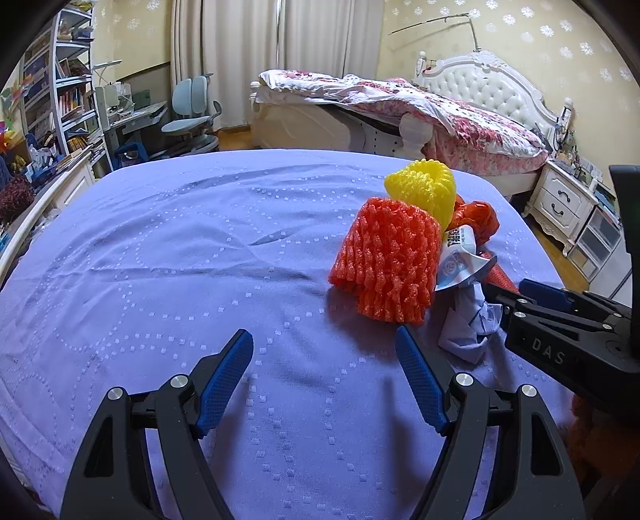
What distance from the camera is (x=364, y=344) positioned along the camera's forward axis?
13.8cm

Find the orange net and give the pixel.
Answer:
(386, 260)

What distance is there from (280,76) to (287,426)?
1.874m

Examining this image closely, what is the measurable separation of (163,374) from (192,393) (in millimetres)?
71

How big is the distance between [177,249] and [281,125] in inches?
58.59

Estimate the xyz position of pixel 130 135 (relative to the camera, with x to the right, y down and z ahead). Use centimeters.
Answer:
(-183.6, -130.2, 154.6)

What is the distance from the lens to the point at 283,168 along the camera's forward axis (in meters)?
0.296

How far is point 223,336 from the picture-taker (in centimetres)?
13.6

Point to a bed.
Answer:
[440,116]

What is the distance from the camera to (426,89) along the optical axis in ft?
6.660

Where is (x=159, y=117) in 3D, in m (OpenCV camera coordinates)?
(-1.222, -1.153, 1.284)

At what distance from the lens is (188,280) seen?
6.44 inches

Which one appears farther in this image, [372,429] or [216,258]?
[216,258]

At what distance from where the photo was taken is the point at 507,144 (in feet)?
2.493

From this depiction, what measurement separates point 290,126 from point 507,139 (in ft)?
3.863

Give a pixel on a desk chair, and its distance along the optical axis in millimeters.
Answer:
(192, 120), 1632 millimeters

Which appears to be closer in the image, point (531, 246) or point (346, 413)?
point (346, 413)

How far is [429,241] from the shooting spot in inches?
4.97

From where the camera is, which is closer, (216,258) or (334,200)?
(216,258)

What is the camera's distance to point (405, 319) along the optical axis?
0.408 ft

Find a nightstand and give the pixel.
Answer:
(568, 204)
